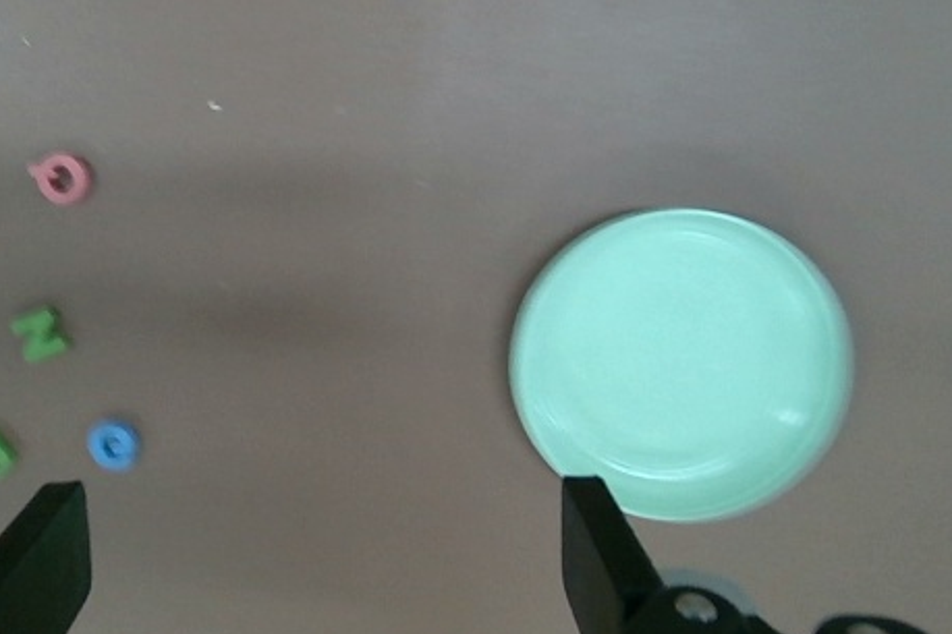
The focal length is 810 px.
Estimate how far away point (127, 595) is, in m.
0.567
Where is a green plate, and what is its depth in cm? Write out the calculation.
Location: (685, 347)
Edge pixels: (511, 365), (851, 365)
Size in the image = 851 − 511 = 340 px
Actual size ≈ 20.7 cm
Depth = focal length × actual size / size in the image = 810 × 20.7 / 340 = 49.3 cm
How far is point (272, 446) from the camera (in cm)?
54.4
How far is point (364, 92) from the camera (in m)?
0.510
